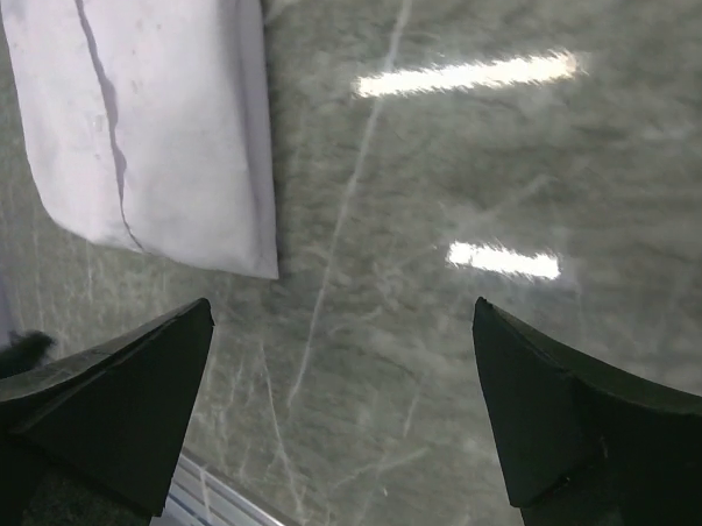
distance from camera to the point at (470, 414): 9 in.
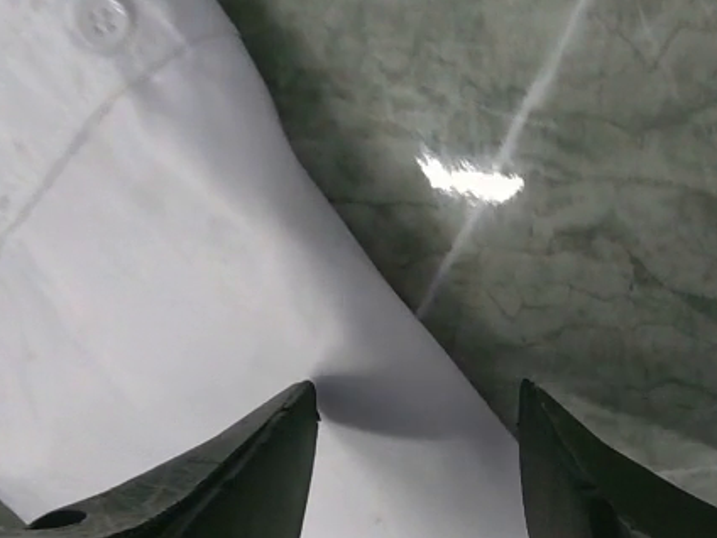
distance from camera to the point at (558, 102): 5 in.
